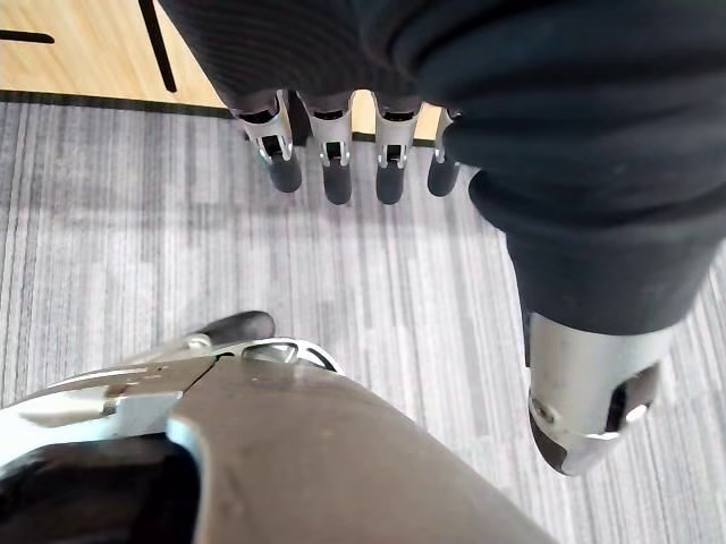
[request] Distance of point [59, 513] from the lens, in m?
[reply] ~0.080 m
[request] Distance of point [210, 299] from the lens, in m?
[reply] ~0.546 m
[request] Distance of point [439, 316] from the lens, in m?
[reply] ~0.645 m
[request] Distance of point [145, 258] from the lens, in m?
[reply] ~0.533 m
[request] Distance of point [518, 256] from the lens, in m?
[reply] ~0.074 m
